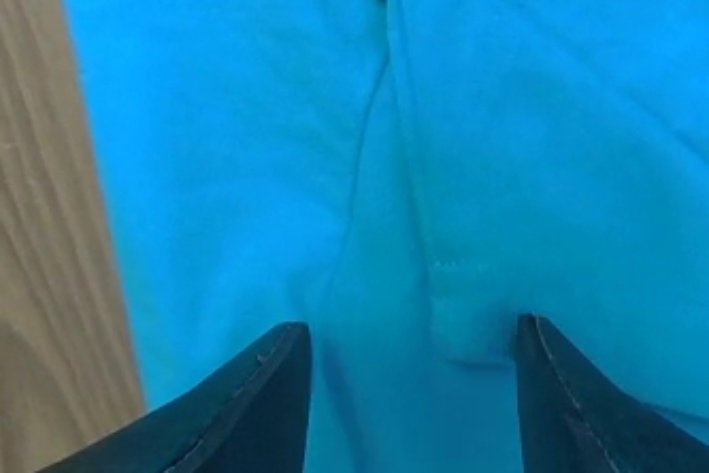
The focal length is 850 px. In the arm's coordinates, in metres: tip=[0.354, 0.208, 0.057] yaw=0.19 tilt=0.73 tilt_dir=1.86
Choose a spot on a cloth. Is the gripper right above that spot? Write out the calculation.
Cloth: at (680, 37)
Where the gripper would land: (419, 322)
Error right in the picture ≈ 0.048 m
Error up in the picture ≈ 0.053 m
Picture right, in the arm's axes = (cos(yaw), sin(yaw)) = (cos(0.19), sin(0.19)) = (0.982, 0.189)
Picture up, in the arm's axes = (-sin(yaw), cos(yaw)) = (-0.189, 0.982)
Move = error right × picture right + error up × picture up = 0.048 × (0.982, 0.189) + 0.053 × (-0.189, 0.982) = (0.037, 0.061) m
Goal = tip + move = (0.354, 0.208) + (0.037, 0.061) = (0.391, 0.269) m
Distance to move = √(0.037² + 0.061²) = 0.071 m
Lined up (within 0.02 m)? 0.071 ≥ 0.02, so no
